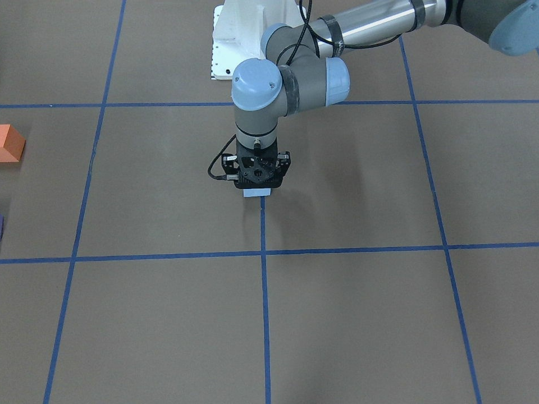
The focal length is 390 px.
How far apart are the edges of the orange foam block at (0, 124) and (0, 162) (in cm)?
8.4
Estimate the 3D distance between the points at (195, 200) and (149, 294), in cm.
22.5
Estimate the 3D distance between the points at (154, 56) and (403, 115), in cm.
68.2
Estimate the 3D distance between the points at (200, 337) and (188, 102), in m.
0.57
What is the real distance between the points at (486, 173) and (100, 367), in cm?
94.1
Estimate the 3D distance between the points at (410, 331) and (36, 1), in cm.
131.5
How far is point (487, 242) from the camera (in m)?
0.87
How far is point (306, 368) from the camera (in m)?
0.75
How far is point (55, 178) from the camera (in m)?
0.88
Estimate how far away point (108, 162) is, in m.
0.90
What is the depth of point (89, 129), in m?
0.94
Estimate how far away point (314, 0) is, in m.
1.13
